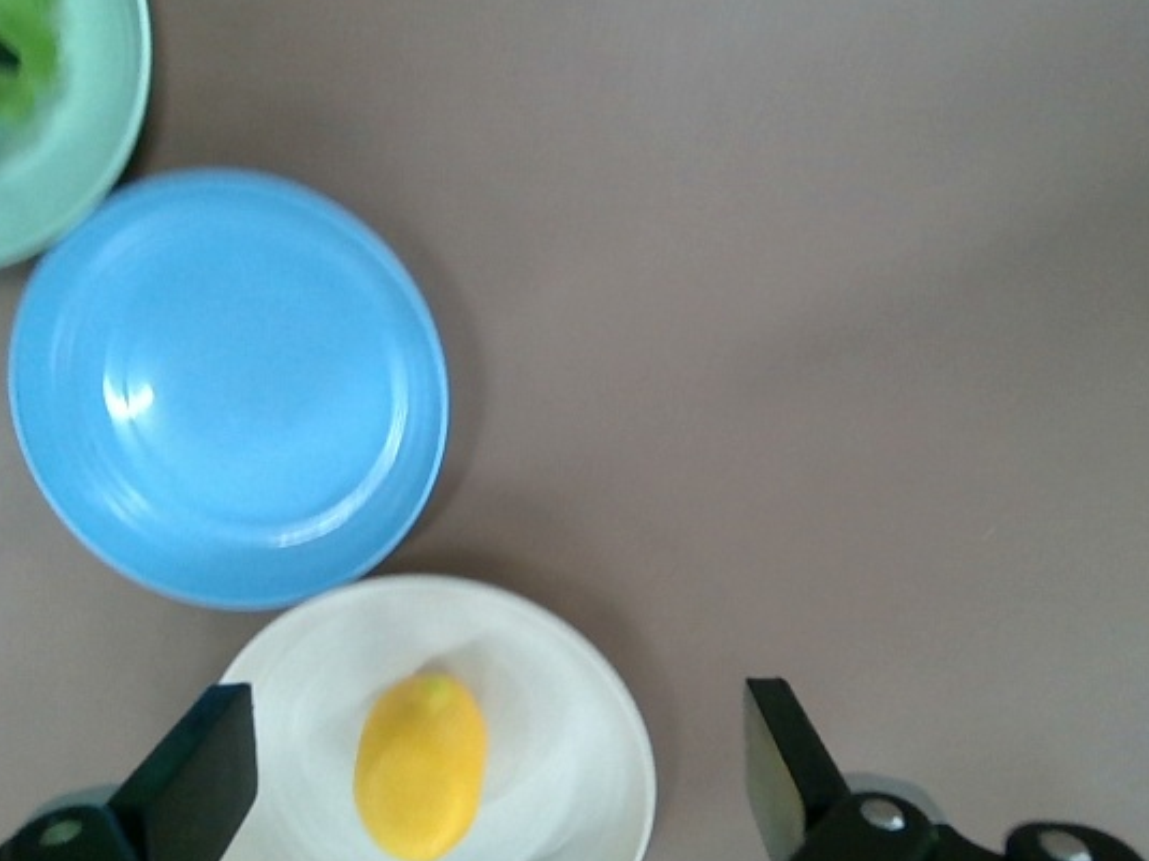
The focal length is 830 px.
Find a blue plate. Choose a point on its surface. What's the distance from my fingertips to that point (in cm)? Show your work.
Where the fingertips would meet: pixel (500, 696), depth ≈ 16.4 cm
Blue plate: pixel (233, 385), depth ≈ 38.7 cm
Ahead = object depth - fingertip depth = 38.7 - 16.4 = 22.3 cm
Right of the fingertips ≈ -14.0 cm
Down from the fingertips ≈ -6.4 cm
Total distance = √(ahead² + right² + down²) = √(22.3² + (-14.0)² + (-6.4)²) = 27.1 cm
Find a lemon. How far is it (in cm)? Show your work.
Position in the image: (424, 743)
Edges: (356, 757), (481, 776)
Apparent span = √((481 - 356)² + (776 - 757)²) = 126 px
Actual span ≈ 5.9 cm
Distance from the camera = focal length · actual span / apparent span = 830 · 5.9 / 126 = 38.9 cm
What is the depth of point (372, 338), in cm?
38.2
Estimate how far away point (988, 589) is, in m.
0.410
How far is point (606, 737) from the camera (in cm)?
40.6
